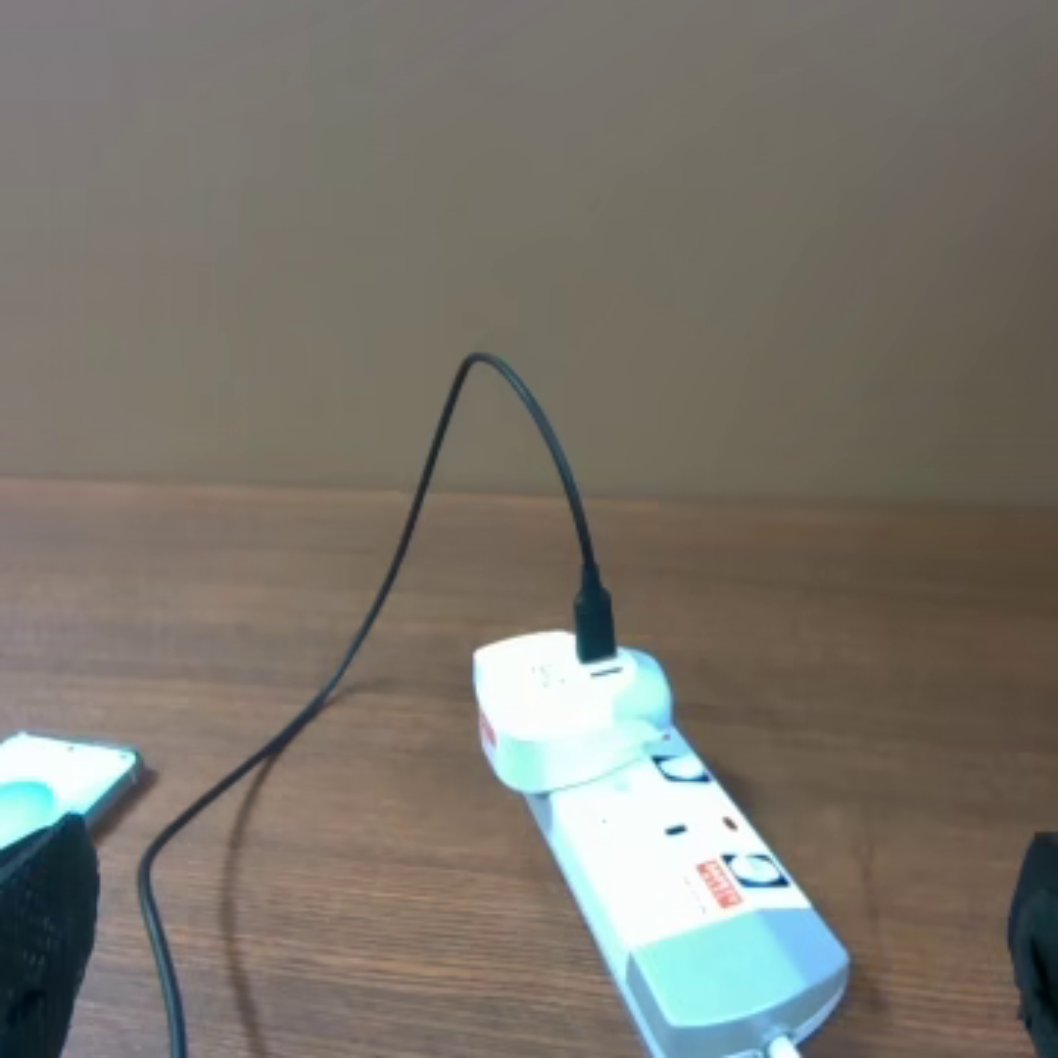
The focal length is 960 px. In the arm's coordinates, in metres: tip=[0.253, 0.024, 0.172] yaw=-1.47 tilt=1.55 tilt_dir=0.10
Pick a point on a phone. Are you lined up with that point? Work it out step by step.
Phone: at (45, 777)
Spot straight below the gripper: below the picture
Error right in the picture ≈ -0.208 m
Error up in the picture ≈ 0.227 m
Picture right, in the arm's axes = (cos(yaw), sin(yaw)) = (cos(-1.47), sin(-1.47)) = (0.101, -0.995)
Picture up, in the arm's axes = (-sin(yaw), cos(yaw)) = (0.995, 0.101)
Move = error right × picture right + error up × picture up = -0.208 × (0.101, -0.995) + 0.227 × (0.995, 0.101) = (0.205, 0.230) m
Goal = tip + move = (0.253, 0.024) + (0.205, 0.230) = (0.458, 0.254) m
Distance to move = √(0.205² + 0.230²) = 0.308 m
Lined up (within 0.02 m)? 0.308 ≥ 0.02, so no
